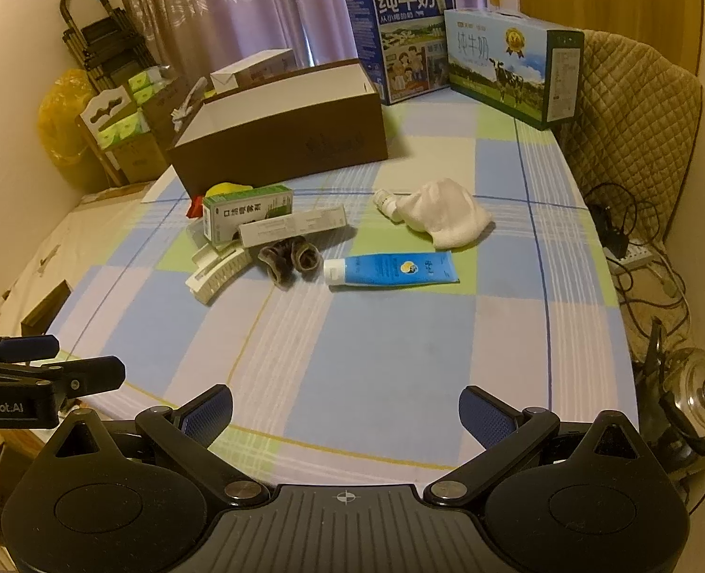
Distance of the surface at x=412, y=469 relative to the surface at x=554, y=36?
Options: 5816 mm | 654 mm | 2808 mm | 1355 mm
654 mm

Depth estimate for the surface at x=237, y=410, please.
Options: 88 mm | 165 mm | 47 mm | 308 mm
308 mm

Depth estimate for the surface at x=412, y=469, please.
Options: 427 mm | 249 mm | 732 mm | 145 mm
249 mm

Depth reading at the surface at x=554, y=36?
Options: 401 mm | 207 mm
401 mm

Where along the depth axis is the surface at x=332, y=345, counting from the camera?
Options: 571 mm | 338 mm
338 mm

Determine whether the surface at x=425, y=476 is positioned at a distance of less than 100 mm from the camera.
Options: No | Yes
No

